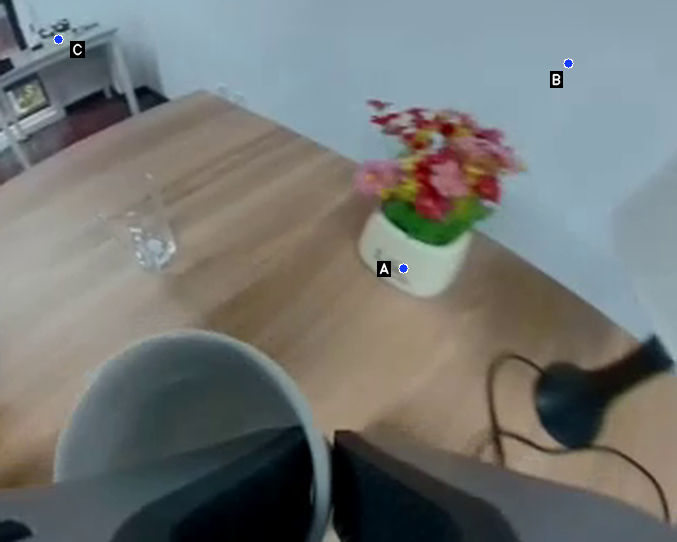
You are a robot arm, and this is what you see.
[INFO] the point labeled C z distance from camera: 1495 millimetres
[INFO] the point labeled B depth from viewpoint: 540 millimetres
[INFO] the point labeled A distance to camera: 353 millimetres
